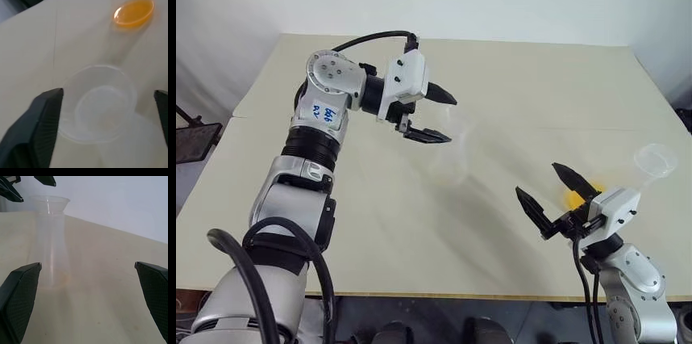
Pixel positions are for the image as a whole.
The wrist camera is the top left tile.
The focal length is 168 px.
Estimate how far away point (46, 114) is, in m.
0.069
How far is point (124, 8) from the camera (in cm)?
41.0
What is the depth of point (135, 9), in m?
0.393
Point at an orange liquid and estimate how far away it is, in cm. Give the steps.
Position in the image: (133, 12)
Edge pixels: (113, 18), (153, 8)
Apparent size = √((153 − 113)² + (18 − 8)²) = 41 px
Actual size ≈ 9.2 cm
Depth = focal length × actual size ÷ apparent size = 168 × 9.2 ÷ 41 = 37.7 cm
